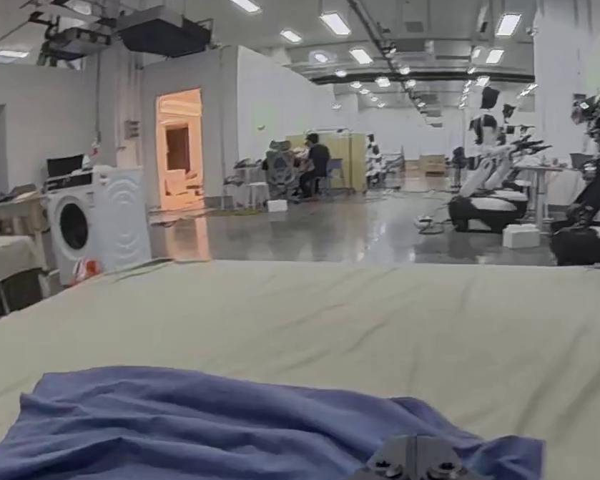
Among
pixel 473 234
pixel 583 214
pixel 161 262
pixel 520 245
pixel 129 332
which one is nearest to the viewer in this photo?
pixel 129 332

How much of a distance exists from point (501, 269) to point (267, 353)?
0.731 m

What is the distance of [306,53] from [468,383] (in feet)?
29.913

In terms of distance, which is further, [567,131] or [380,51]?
[380,51]

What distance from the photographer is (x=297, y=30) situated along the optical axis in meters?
8.384

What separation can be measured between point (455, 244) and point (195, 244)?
109.85 inches

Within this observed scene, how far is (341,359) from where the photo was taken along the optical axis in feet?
1.992

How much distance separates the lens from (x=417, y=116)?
8017 mm

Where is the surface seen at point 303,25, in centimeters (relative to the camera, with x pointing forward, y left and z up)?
(828.2, 15.9, 467.0)

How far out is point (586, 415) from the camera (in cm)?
36.7

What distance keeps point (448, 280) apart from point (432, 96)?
309.67 inches

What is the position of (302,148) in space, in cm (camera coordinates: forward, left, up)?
(795.1, 0.2, 178.4)

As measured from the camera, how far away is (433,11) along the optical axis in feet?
26.228

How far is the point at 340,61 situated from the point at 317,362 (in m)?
8.746

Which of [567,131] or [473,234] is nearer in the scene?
[473,234]

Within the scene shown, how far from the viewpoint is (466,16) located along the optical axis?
24.977ft

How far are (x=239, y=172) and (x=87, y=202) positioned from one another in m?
4.944

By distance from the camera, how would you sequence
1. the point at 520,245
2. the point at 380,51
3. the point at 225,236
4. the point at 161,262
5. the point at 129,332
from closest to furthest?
the point at 129,332, the point at 161,262, the point at 520,245, the point at 225,236, the point at 380,51

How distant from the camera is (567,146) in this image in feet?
16.890

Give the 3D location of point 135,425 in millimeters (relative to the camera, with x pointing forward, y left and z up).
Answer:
(455, 216, -218)

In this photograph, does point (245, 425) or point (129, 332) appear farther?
point (129, 332)

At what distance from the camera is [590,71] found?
348.6 cm

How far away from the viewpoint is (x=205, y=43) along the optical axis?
741.2 centimetres
